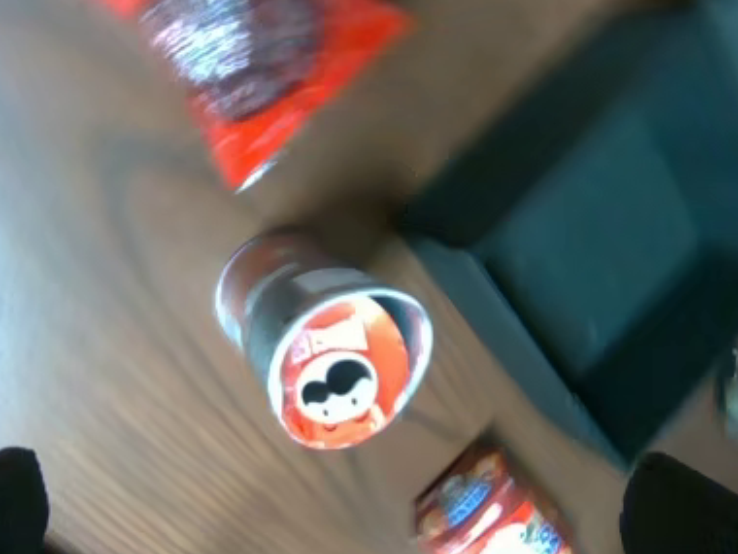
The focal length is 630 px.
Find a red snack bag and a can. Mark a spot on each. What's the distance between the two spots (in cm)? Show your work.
Red snack bag: pixel (267, 28), depth ≈ 27.6 cm
Can: pixel (331, 331), depth ≈ 26.7 cm
Offset across the image ≈ 13.4 cm
Depth offset = 27.6 - 26.7 = 0.9 cm
Straight-line distance = √(offset across the image² + depth offset²) = √(13.4² + 0.9²) = 13.4 cm
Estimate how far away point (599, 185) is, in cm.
40.8
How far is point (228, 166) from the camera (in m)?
0.294
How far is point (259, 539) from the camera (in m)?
0.380
